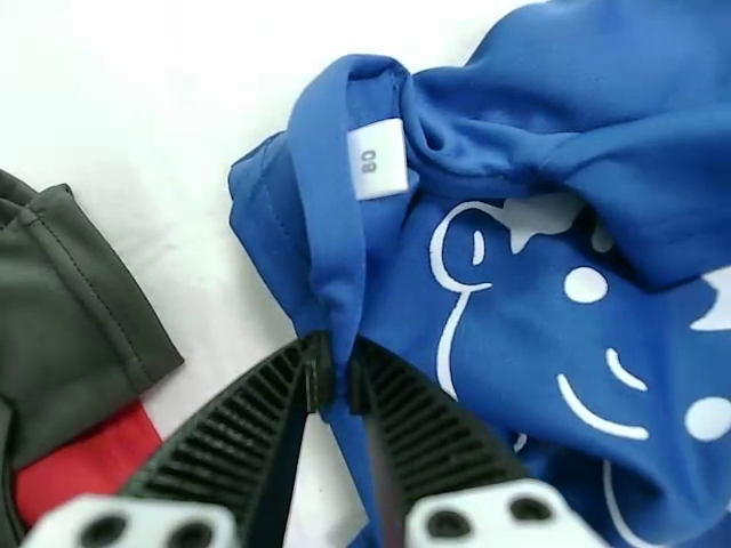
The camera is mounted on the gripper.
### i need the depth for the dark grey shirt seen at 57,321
~177 millimetres.

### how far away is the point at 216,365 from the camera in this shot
~187 millimetres.

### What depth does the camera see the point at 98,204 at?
~197 millimetres.

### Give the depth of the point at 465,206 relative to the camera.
~155 millimetres.

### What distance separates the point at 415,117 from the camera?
~145 millimetres.

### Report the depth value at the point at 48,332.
~176 millimetres.

